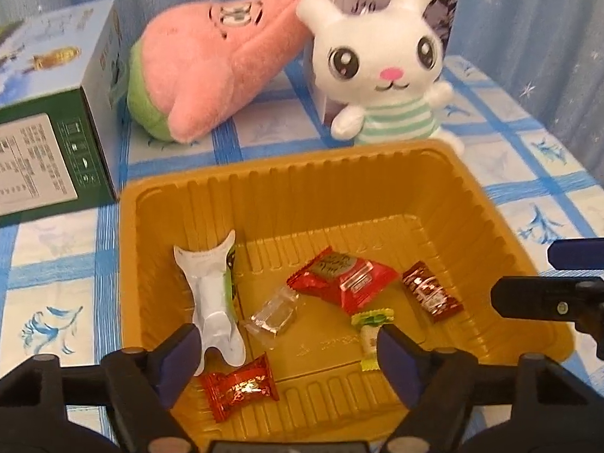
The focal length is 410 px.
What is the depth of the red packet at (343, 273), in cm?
28.9
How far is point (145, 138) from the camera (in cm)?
42.3
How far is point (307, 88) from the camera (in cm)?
50.1
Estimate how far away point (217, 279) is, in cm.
28.2
